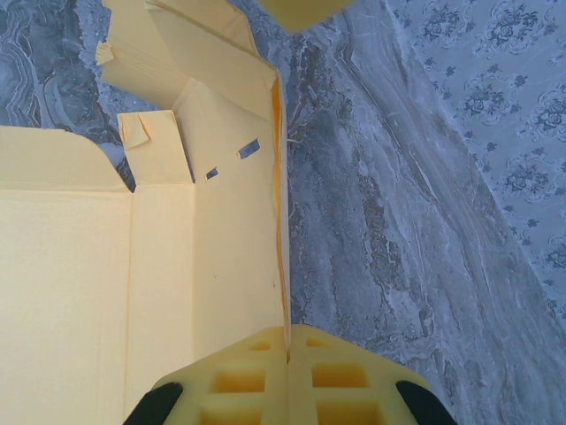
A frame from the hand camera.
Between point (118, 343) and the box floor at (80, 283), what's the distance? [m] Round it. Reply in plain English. The vector from point (118, 343) to the box floor at (80, 283) has a length of 0.04 meters.
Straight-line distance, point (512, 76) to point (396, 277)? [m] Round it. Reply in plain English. Point (512, 76) and point (396, 277) are 0.29 meters apart.
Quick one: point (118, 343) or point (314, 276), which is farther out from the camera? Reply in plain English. Comparing point (314, 276) with point (118, 343), the object at greater depth is point (314, 276).
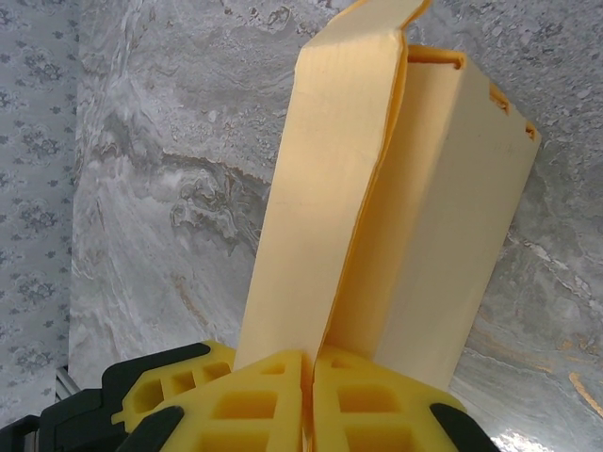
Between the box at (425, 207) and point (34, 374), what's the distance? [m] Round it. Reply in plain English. The vector from the box at (425, 207) to point (34, 374) has a length of 0.73 meters.
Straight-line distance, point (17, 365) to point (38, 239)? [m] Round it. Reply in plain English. Point (17, 365) and point (38, 239) are 0.20 meters apart.
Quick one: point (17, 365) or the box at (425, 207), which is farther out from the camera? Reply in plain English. Comparing the box at (425, 207) with point (17, 365), the object at greater depth is point (17, 365).
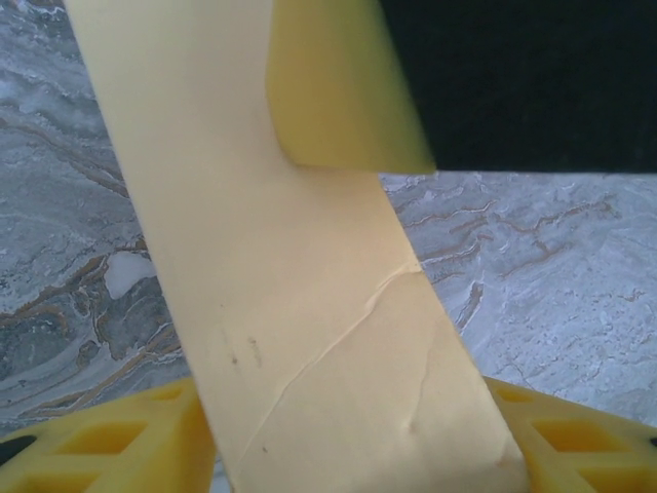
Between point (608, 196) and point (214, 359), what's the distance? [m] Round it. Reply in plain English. The vector from point (608, 196) to point (214, 359) has a length of 0.24 meters.
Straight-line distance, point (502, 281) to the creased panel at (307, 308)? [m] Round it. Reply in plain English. Point (502, 281) and the creased panel at (307, 308) are 0.15 meters apart.
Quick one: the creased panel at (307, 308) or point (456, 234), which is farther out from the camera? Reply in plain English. Comparing point (456, 234) with the creased panel at (307, 308), the object at greater depth is point (456, 234).
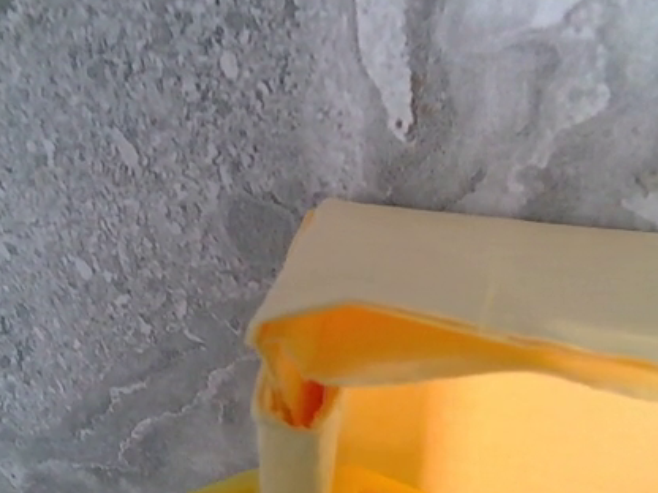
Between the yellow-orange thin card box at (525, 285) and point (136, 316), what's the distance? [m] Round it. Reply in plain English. The vector from the yellow-orange thin card box at (525, 285) to point (136, 316) has a length of 0.06 meters.
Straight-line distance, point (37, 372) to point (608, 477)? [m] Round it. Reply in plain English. Point (37, 372) and point (608, 477) are 0.10 meters apart.
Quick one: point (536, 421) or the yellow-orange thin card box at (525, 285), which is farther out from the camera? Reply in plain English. Comparing the yellow-orange thin card box at (525, 285) with point (536, 421), the object at greater depth is point (536, 421).
